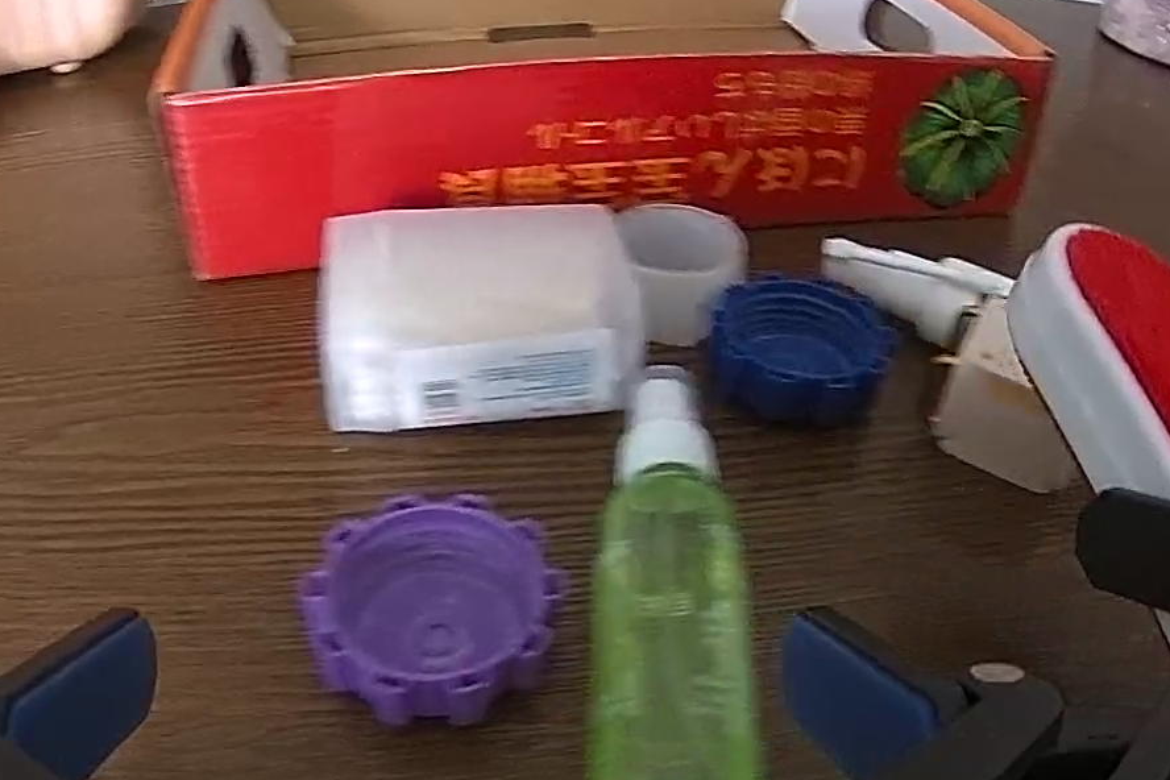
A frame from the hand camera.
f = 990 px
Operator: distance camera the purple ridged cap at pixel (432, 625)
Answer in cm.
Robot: 20.8 centimetres.
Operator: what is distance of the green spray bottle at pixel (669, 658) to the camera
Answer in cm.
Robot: 18.0 centimetres.
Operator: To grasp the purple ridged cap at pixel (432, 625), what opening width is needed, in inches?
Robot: 2.1 inches.
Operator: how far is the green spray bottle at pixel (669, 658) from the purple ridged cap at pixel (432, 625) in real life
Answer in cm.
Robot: 5.4 centimetres.
